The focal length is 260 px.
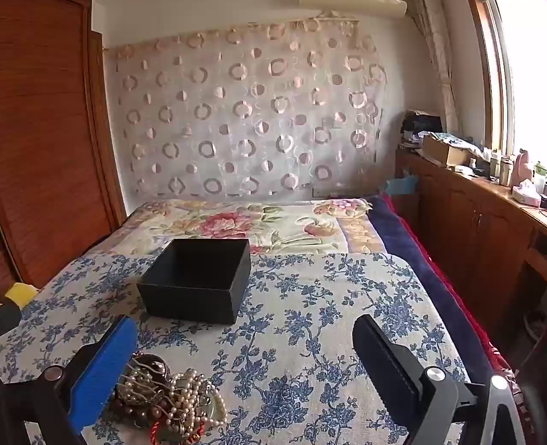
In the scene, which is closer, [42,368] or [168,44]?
[42,368]

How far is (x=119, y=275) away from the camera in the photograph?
1.357 ft

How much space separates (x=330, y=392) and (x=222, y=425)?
110 mm

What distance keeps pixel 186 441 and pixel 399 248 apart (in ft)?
3.44

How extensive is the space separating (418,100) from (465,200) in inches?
45.71

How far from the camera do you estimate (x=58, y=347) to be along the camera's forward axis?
24.2 cm

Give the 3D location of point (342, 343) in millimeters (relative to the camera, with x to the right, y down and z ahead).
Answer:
(83, 138, 276)

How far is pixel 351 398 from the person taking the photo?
20.8cm

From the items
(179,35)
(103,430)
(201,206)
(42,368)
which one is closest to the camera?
(103,430)

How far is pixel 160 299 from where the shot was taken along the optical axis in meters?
0.30

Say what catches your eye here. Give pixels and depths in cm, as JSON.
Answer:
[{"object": "bed", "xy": [331, 298], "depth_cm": 35.3}]

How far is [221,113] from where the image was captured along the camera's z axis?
1989 millimetres

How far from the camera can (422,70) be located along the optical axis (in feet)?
5.80

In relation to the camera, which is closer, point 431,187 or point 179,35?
point 431,187

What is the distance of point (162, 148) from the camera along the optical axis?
2.09 m

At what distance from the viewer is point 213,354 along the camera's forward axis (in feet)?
0.87

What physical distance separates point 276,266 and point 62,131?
1.18 metres

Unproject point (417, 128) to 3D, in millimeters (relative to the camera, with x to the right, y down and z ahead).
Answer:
(1157, -758, 1778)
